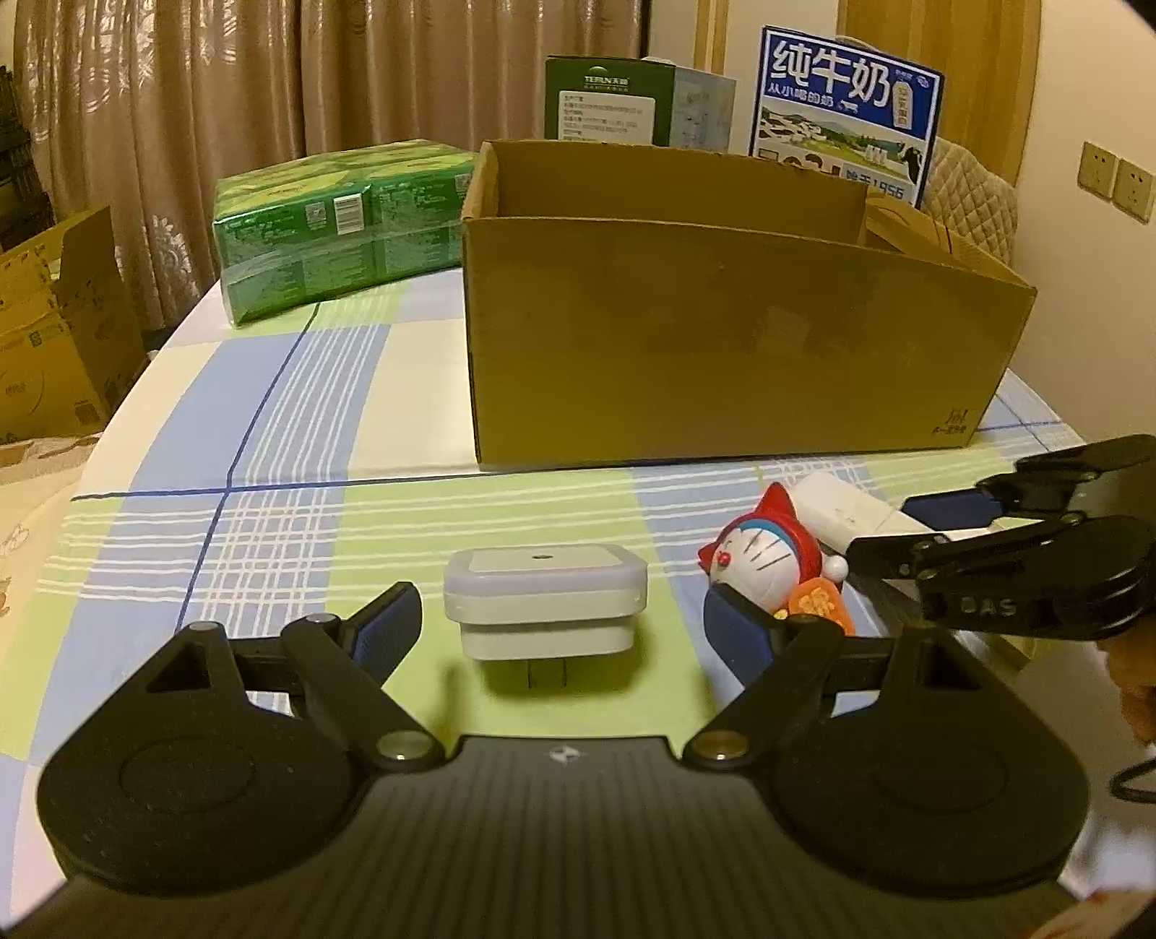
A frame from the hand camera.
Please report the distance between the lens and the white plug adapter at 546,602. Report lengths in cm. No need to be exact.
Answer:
15 cm
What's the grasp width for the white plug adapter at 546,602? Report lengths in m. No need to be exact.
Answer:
0.04 m
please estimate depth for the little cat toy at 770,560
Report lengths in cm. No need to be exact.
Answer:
18 cm
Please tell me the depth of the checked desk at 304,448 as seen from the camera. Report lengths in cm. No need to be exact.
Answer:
28 cm
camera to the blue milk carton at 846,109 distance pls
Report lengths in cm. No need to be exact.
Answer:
46 cm
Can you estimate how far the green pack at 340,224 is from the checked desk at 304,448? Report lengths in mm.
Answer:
211 mm
